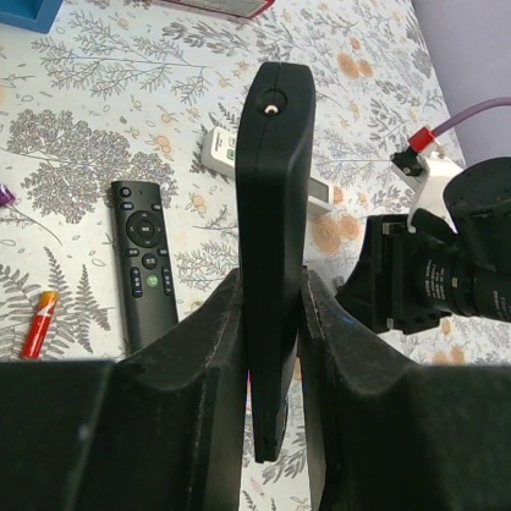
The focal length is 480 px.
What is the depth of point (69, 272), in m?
0.329
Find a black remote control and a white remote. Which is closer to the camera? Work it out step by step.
Black remote control: at (139, 229), depth ≈ 35.8 cm
White remote: at (219, 147), depth ≈ 42.7 cm
Depths: 35.8 < 42.7
Answer: black remote control
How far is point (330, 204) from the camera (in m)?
0.498
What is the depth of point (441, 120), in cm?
77.1
